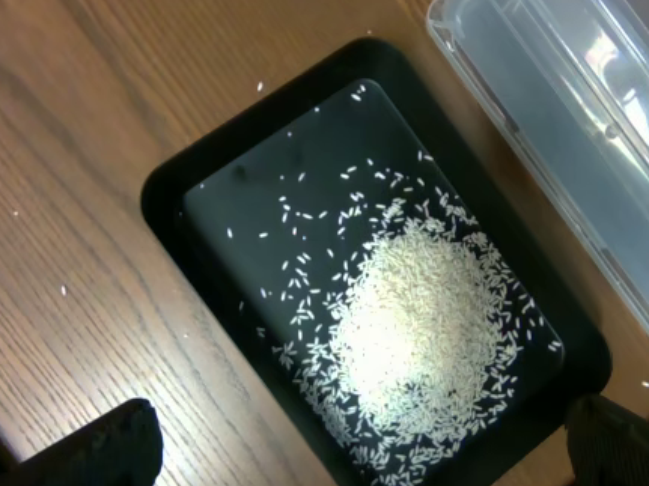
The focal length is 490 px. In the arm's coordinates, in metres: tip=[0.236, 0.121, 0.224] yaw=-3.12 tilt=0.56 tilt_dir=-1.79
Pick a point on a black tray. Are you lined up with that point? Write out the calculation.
Black tray: pixel (312, 131)
Going straight down, the gripper lands at: (307, 330)
Error right in the picture ≈ 0.000 m
Error up in the picture ≈ 0.134 m
Picture right, in the arm's axes = (cos(yaw), sin(yaw)) = (cos(-3.12), sin(-3.12)) = (-1.000, -0.022)
Picture up, in the arm's axes = (-sin(yaw), cos(yaw)) = (0.022, -1.000)
Move = error right * picture right + error up * picture up = 0.000 * (-1.000, -0.022) + 0.134 * (0.022, -1.000) = (0.003, -0.134) m
New position = tip + move = (0.236, 0.121) + (0.003, -0.134) = (0.239, -0.013) m
Distance to move = sqrt(0.003^2 + (-0.134)^2) = 0.134 m
Lined up (within 0.02 m)? 0.134 >= 0.02, so no
